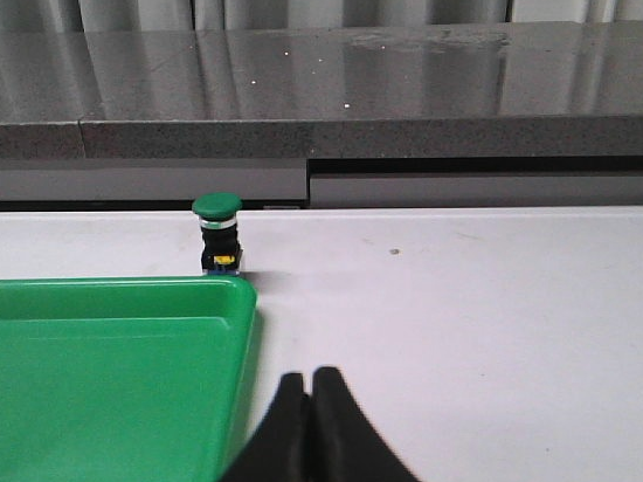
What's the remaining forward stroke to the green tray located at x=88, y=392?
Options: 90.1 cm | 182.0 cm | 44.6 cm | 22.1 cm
22.1 cm
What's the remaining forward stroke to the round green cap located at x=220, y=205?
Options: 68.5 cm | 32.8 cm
32.8 cm
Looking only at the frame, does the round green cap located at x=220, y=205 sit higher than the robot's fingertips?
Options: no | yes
yes
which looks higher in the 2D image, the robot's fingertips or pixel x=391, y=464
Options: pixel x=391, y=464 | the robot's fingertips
the robot's fingertips
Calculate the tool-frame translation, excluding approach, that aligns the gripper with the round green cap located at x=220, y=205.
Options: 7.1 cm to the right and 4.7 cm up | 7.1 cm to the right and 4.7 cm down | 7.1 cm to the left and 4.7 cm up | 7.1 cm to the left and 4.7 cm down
7.1 cm to the left and 4.7 cm down
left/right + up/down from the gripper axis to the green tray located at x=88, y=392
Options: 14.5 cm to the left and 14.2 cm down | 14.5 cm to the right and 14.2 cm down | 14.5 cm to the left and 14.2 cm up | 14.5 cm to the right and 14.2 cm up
14.5 cm to the left and 14.2 cm down
